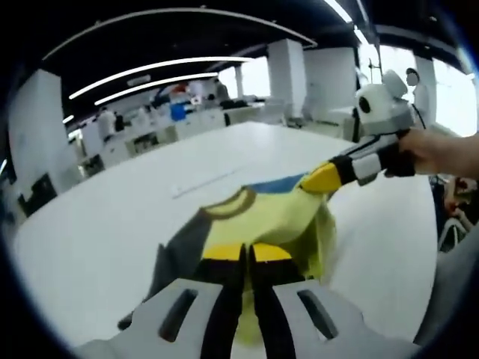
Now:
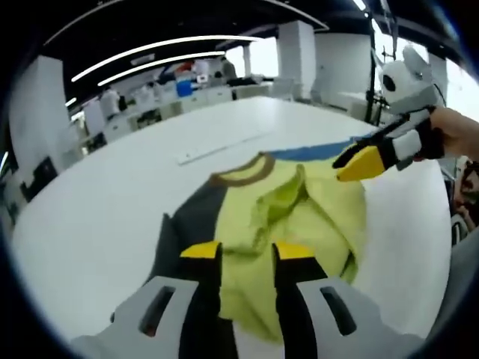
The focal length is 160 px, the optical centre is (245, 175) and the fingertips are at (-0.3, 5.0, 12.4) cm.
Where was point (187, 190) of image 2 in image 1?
[178, 222]
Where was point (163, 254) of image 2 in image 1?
[160, 277]
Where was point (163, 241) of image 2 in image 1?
[159, 267]
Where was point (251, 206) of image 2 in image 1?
[232, 238]
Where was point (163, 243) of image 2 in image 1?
[159, 268]
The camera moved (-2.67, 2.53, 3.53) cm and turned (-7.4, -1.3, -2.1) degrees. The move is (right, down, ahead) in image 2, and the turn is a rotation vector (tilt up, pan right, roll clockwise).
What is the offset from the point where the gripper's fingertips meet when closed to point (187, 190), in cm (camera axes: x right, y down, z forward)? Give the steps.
Same point in image 1: (178, 222)
Lens distortion: small
Corrected for the turn = (178, 222) rotated by (7.4, 1.3, 2.1) degrees = (183, 198)
Parallax in y = 198 − 190 = 8 px, too small to triangulate
Estimated depth ≈ 26.9 cm
Right of the camera ≈ -10.2 cm
Down from the camera ≈ 2.6 cm
Offset = (right, down, depth) − fingertips = (-10.2, 2.6, 26.9) − (-0.3, 5.0, 12.4) = (-9.9, -2.4, 14.5) cm
If I closed now, would that point be between the fingertips? no
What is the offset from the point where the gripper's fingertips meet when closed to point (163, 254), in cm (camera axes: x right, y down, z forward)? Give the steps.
Same point in image 1: (160, 277)
Lens distortion: too large to triangulate
Estimated depth ≈ 14.0 cm
Right of the camera ≈ -8.8 cm
Down from the camera ≈ 8.5 cm
Offset = (right, down, depth) − fingertips = (-8.8, 8.5, 14.0) − (-0.3, 5.0, 12.4) = (-8.5, 3.5, 1.6) cm
If I closed now, would that point be between the fingertips? no
